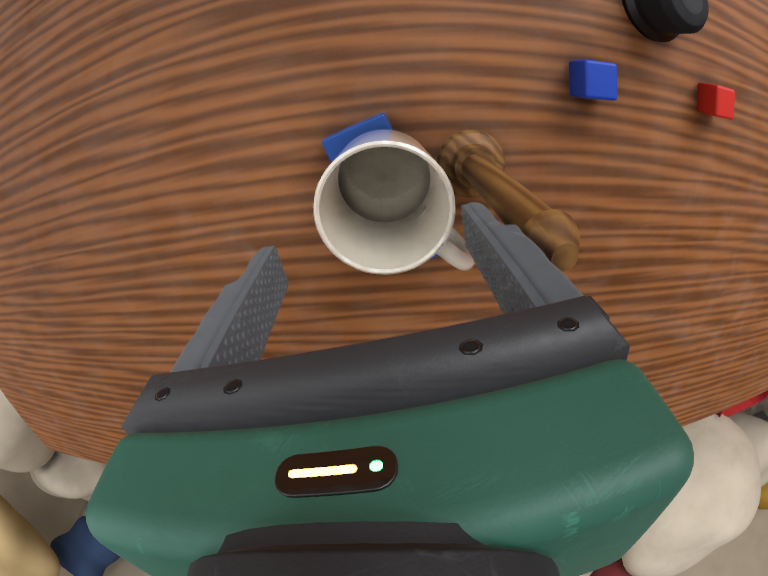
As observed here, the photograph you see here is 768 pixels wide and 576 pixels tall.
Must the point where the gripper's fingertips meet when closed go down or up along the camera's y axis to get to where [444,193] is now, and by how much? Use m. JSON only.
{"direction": "up", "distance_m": 0.032}

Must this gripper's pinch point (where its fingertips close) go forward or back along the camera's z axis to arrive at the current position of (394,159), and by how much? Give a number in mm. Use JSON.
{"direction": "forward", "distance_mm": 62}

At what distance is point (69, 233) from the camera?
11.60 inches

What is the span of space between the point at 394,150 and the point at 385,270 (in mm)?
92

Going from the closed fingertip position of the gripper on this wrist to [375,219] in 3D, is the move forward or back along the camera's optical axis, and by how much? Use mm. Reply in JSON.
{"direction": "forward", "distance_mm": 86}

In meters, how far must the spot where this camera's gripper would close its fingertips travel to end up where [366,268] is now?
0.027

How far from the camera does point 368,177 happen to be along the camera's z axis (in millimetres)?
253

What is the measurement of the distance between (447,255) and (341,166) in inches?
3.98

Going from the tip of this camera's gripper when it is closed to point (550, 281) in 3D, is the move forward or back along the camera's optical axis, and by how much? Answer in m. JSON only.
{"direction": "back", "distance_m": 0.084}

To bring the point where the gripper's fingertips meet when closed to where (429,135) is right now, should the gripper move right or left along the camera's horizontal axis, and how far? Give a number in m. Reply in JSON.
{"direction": "right", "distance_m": 0.041}

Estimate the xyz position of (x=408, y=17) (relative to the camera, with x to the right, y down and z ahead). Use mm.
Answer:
(18, -195, 215)

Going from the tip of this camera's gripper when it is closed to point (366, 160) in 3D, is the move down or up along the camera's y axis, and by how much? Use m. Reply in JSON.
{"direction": "up", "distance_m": 0.068}

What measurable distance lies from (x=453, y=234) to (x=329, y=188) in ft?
0.302

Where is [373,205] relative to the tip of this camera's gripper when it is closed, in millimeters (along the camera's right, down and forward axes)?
(-1, -39, 80)

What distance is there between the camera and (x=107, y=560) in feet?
5.112

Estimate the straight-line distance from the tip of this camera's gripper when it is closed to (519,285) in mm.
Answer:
95

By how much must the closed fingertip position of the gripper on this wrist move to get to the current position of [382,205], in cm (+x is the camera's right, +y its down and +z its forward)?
(0.6, -3.9, 8.0)

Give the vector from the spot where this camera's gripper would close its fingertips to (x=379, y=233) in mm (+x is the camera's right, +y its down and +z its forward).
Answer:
(4, -16, 69)

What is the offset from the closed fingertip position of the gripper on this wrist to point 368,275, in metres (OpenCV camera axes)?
(-0.007, 0.010, 0.139)

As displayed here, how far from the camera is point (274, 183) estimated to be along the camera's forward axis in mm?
280
